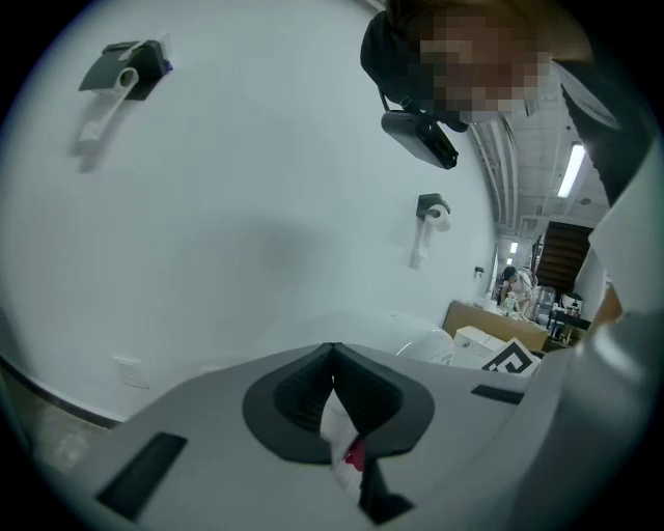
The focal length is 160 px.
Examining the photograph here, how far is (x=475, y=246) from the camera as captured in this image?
138.4 cm

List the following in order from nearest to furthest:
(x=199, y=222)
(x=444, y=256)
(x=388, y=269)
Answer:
(x=199, y=222) → (x=388, y=269) → (x=444, y=256)

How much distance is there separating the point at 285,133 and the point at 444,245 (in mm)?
1002

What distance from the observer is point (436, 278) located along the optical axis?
0.844 m

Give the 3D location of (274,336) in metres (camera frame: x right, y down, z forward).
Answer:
(-0.144, 0.186, 0.380)

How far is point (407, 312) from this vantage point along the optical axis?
2.345 feet

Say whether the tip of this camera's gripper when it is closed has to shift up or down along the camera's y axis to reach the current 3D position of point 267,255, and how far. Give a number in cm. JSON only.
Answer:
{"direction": "up", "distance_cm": 7.7}

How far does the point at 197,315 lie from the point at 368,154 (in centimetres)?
65.8

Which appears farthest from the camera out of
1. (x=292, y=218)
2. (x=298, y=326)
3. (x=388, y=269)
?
(x=388, y=269)

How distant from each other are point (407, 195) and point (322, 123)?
16.60 inches

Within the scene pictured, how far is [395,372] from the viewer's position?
65mm

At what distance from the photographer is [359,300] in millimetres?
518

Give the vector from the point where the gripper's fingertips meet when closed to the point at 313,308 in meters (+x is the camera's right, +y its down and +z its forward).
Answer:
(-0.052, 0.066, 0.321)

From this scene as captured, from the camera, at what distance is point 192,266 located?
0.262 m

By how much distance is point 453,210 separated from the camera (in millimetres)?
879

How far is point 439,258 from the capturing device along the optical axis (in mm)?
828

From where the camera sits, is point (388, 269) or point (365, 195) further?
point (388, 269)

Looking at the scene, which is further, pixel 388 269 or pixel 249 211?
pixel 388 269

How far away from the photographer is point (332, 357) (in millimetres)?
97

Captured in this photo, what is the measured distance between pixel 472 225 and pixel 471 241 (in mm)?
157

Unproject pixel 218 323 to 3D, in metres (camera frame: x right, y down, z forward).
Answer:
(-0.253, 0.131, 0.304)

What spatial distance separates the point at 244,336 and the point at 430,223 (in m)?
0.796

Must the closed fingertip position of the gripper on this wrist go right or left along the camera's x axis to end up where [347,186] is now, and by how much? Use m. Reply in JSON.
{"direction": "right", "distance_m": 0.043}

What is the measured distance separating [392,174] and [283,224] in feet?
1.478

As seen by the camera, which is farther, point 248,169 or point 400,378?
point 248,169

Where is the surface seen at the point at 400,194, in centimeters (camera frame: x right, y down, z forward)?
(28.0, -28.0, 55.3)

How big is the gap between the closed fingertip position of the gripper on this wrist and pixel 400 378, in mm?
56
